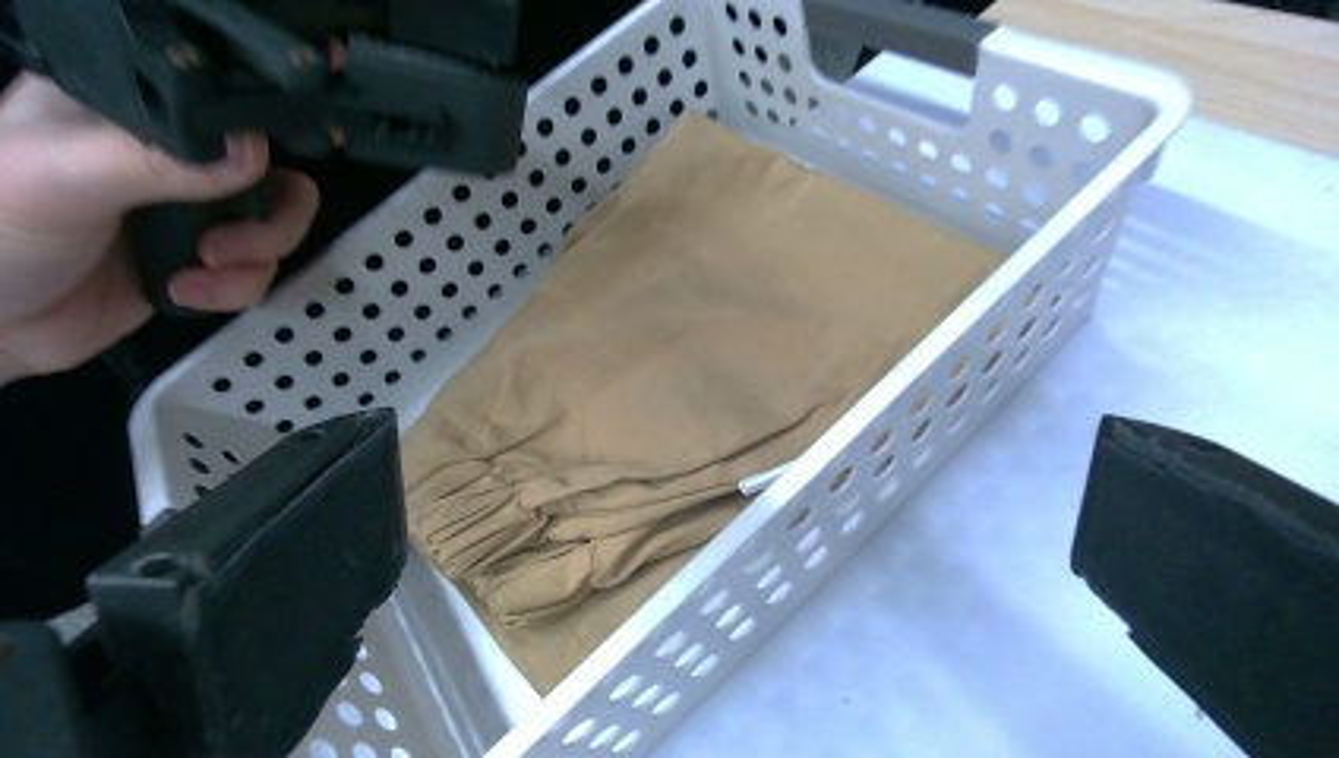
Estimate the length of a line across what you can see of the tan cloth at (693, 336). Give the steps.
Real size ≈ 21.0 cm
Opposite edges: (454, 576), (843, 187)
Apparent size = √((843 − 454)² + (576 − 187)²) = 550 px
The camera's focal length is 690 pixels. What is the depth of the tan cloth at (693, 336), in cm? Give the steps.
Depth = focal length × real size ÷ apparent size = 690 × 21.0 ÷ 550 = 26.3 cm
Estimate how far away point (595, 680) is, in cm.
14.1
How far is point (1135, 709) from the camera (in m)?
0.176
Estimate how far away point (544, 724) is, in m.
0.139
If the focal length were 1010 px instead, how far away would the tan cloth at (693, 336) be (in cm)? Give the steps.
Depth = focal length × real size ÷ apparent size = 1010 × 21.0 ÷ 550 = 38.6 cm
